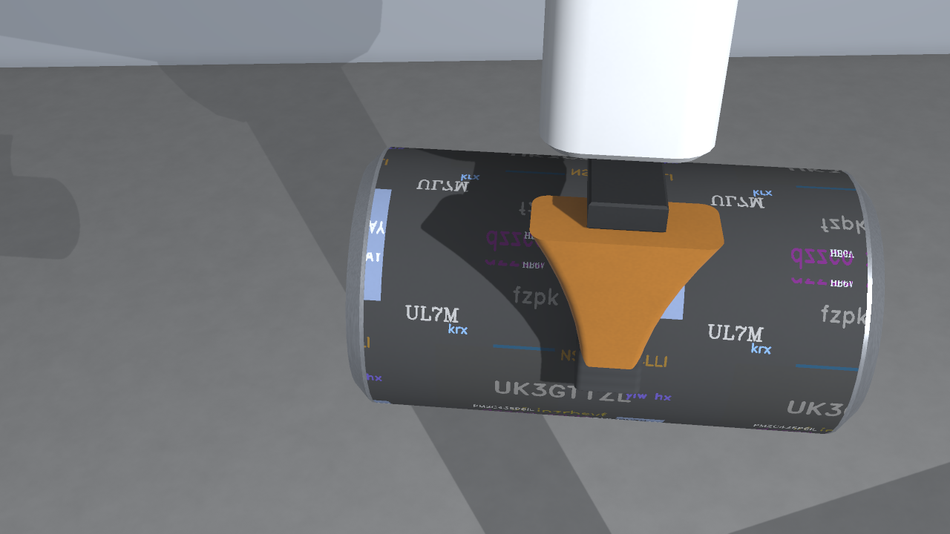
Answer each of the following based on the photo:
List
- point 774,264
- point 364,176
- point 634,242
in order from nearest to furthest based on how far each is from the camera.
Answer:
point 634,242, point 774,264, point 364,176

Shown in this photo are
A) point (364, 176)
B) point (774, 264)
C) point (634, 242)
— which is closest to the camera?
point (634, 242)

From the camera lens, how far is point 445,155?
10.16 inches

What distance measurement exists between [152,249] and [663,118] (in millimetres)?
2305

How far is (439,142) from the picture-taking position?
273.6 centimetres

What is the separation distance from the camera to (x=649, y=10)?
19.1 centimetres

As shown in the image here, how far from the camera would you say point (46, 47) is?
3.245m

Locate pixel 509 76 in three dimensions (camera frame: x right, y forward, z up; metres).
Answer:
(0.100, 3.048, 0.553)

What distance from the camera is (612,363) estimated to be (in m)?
0.226

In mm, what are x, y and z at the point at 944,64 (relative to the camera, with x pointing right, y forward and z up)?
(1327, 2965, 572)

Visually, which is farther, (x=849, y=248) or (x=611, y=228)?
(x=849, y=248)

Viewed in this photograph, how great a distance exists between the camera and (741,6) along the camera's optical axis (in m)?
2.994

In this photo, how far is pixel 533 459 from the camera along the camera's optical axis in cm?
177.3

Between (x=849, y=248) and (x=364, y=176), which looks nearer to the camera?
(x=849, y=248)

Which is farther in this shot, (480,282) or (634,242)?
(480,282)

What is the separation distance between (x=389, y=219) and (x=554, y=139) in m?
0.049

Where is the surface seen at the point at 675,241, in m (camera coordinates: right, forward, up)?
(0.038, 0.199, 0.005)

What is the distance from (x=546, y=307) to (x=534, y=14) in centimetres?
292.2

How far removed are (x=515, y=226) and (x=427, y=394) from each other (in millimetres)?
48

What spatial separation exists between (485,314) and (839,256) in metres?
0.080

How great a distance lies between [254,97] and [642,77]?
9.622 ft

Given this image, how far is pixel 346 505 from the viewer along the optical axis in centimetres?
170.9

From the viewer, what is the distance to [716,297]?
234 mm
